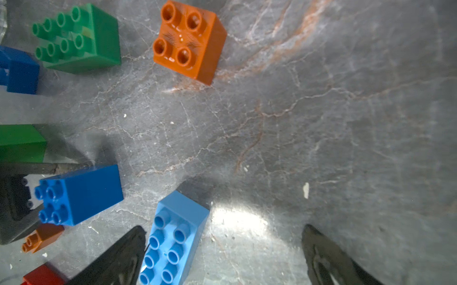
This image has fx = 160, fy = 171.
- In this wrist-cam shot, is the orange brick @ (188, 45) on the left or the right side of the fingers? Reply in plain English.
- Hmm, left.
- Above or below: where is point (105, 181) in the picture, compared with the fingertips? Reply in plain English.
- Point (105, 181) appears above the fingertips in the picture.
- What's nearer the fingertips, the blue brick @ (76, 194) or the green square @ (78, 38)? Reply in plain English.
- Should be the blue brick.
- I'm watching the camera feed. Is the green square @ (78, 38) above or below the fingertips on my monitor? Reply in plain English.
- The green square @ (78, 38) appears above the fingertips in the frame.
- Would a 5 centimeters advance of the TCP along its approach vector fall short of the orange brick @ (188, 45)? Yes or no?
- No.
